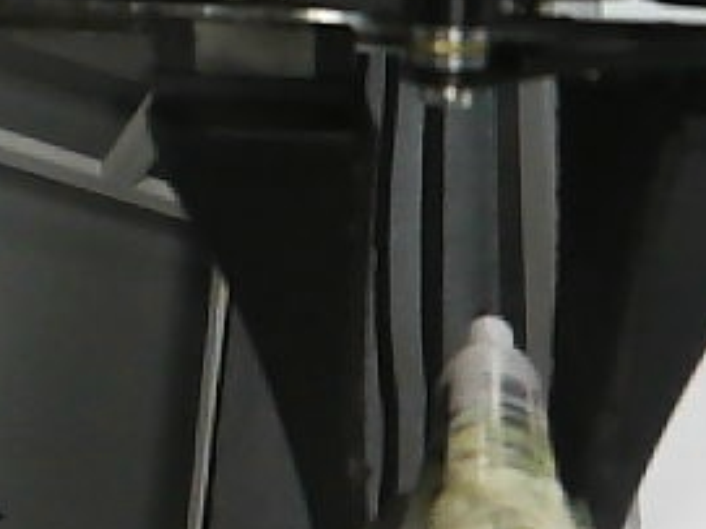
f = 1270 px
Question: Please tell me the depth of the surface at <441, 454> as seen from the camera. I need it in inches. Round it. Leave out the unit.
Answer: 6

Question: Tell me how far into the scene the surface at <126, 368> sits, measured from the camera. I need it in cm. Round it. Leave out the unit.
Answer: 125

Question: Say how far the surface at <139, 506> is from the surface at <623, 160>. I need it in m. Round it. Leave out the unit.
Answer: 1.10

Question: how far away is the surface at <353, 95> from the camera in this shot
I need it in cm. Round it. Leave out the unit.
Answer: 13

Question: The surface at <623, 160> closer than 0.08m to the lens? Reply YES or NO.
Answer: NO

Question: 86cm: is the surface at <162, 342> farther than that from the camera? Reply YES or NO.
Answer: YES

